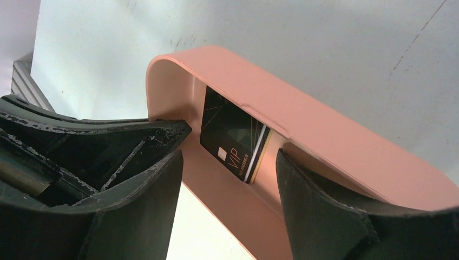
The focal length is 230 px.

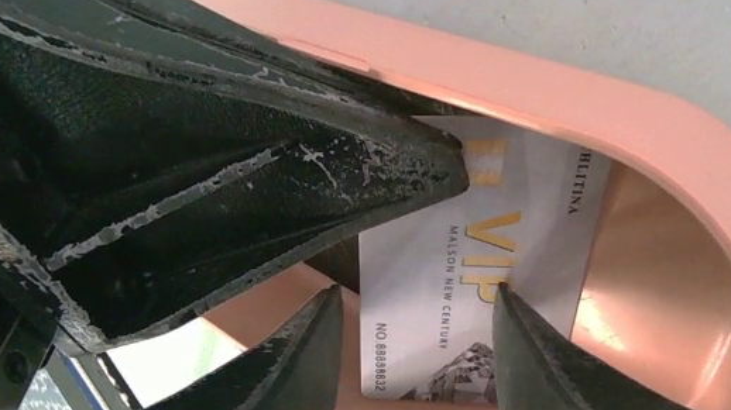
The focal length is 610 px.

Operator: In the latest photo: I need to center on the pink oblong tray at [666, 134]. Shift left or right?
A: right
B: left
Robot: A
